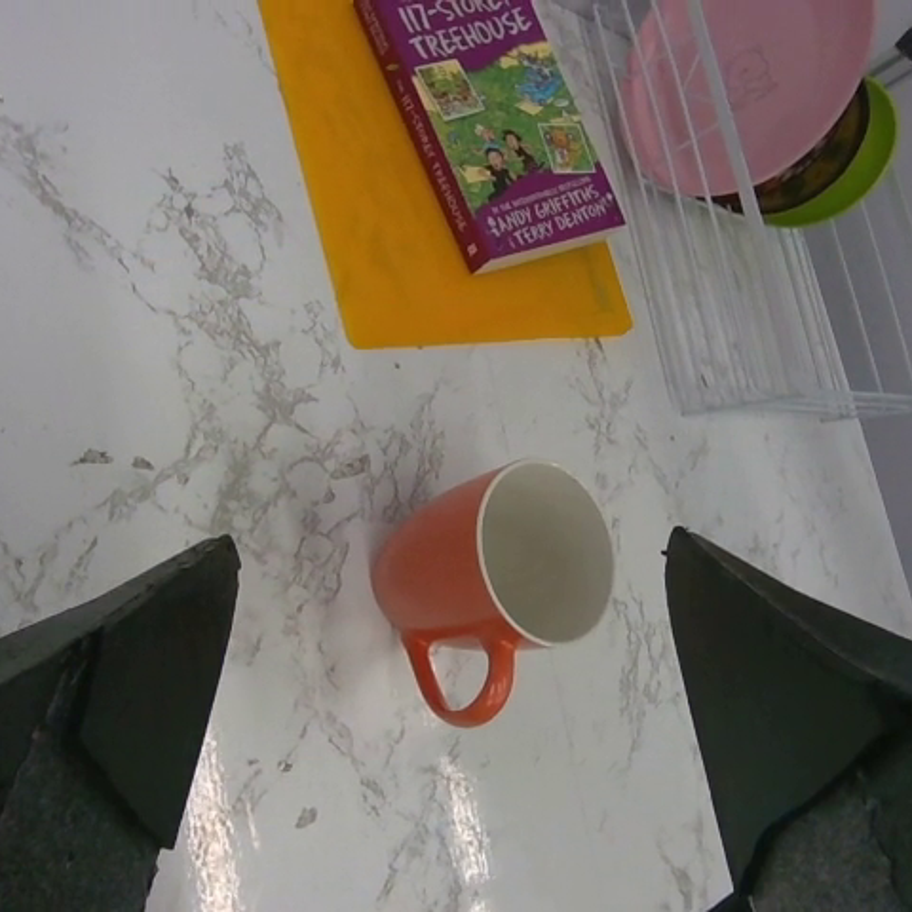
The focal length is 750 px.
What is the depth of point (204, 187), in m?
0.383
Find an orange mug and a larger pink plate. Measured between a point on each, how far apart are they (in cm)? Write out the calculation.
Orange mug: at (468, 565), depth ≈ 30.4 cm
Larger pink plate: at (793, 57), depth ≈ 54.8 cm
Difference in the image plane ≈ 42.1 cm
Depth difference = 54.8 − 30.4 = 24.4 cm
Distance = √(difference in the image plane² + depth difference²) = √(42.1² + 24.4²) = 48.7 cm
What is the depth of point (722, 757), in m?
0.116
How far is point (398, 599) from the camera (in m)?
0.358
